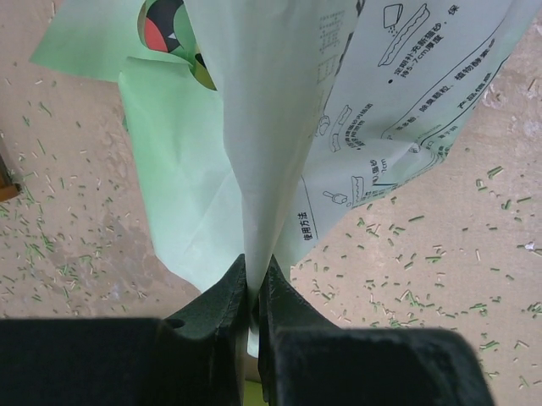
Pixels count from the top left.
depth of pixel (77, 211): 30.9 centimeters
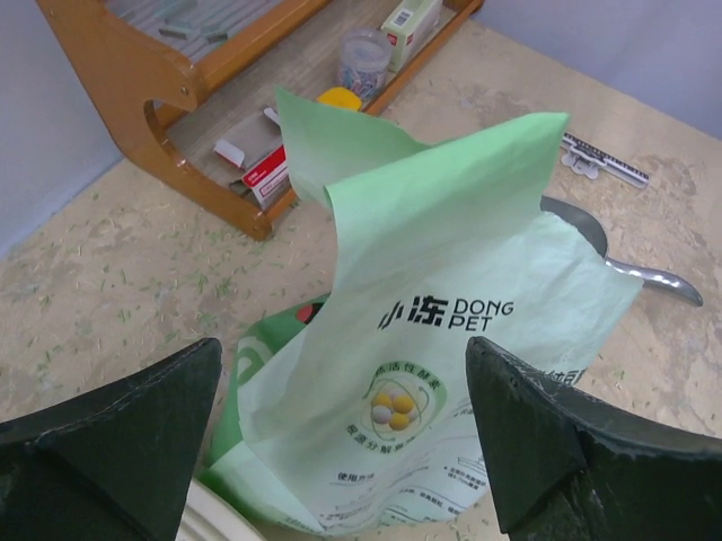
depth of pixel (204, 176): 40.5 centimeters
